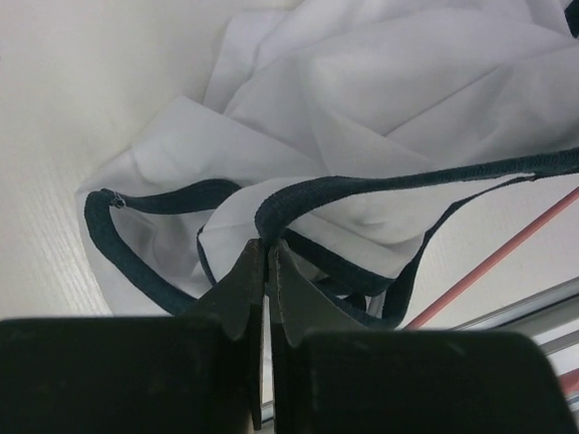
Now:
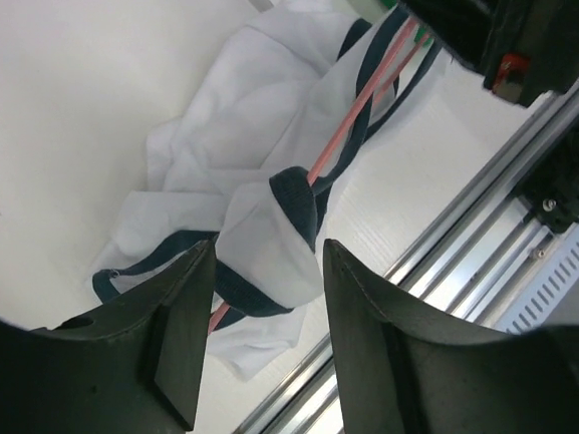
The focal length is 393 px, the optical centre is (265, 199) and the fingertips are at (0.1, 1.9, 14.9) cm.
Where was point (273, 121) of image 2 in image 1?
[444, 70]
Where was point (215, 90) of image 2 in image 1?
out of view
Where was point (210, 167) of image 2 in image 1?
[317, 107]
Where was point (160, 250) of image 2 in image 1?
[192, 192]
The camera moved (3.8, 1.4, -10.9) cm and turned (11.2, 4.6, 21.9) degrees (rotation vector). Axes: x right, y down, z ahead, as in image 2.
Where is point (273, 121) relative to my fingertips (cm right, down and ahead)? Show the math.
Match in image 1: (444, 70)
Lens distortion: small
With the camera's turn undone = (444, 70) rotated by (-11.2, -4.6, -21.9) degrees = (358, 105)
Disparity in x = 358 − 273 = 85 px
Pixels from centre = 358 − 265 = 93 px
Depth = (focal length × move right − pixels from centre × move ahead) / disparity = (393 × 3.8 − 93 × (-10.9)) / 85 = (1493.4 − (-1013.7)) / 85 = 2507.1 / 85 = 29.5 cm
Right of the camera = (x − centre x) × depth / focal length = (273 − 265) × 29.5 / 393 = 0.6 cm
Down from the camera = (y − centre y) × depth / focal length = (121 − 199) × 29.5 / 393 = -5.9 cm
From the fingertips = (right, down, depth) − fingertips = (0.6, -5.9, 29.5) − (0.1, 1.9, 14.9) = (0.5, -7.8, 14.6) cm
Between the fingers? no
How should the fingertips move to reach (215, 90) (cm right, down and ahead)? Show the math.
Match in image 1: out of view, so can't triangulate
Depth by eye ≈ 33.3 cm
Right of the camera = (x − centre x) × depth / focal length = (215 − 265) × 33.3 / 393 = -4.2 cm
Down from the camera = (y − centre y) × depth / focal length = (90 − 199) × 33.3 / 393 = -9.2 cm
From the fingertips = (right, down, depth) − fingertips = (-4.2, -9.2, 33.3) − (0.1, 1.9, 14.9) = (-4.3, -11.1, 18.4) cm
Between the fingers? no
